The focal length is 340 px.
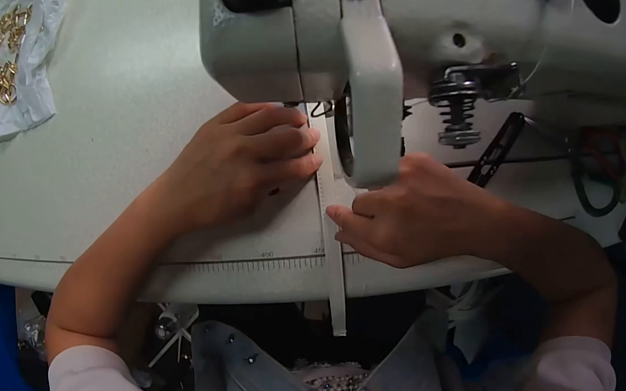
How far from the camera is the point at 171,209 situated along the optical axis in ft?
0.81

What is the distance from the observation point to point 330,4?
0.260ft

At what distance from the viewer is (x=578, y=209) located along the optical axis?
1.019ft

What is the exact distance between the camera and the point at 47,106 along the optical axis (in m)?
0.29

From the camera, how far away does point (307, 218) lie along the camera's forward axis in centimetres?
31.5

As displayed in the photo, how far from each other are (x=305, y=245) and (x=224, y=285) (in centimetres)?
9.3

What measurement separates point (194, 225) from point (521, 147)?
1.018 feet

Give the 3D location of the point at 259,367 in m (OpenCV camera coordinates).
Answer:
(-0.051, 0.174, 0.311)

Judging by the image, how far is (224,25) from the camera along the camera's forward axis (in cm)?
8.2

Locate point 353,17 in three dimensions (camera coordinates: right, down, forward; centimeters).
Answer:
(1.1, -4.6, 8.0)

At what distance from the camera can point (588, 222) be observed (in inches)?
12.39

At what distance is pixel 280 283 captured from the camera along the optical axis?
32.5 centimetres

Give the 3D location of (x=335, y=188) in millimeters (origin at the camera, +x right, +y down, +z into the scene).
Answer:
(20, -7, 310)

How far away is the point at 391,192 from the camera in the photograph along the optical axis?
0.772ft

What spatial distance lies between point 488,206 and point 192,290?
289 mm
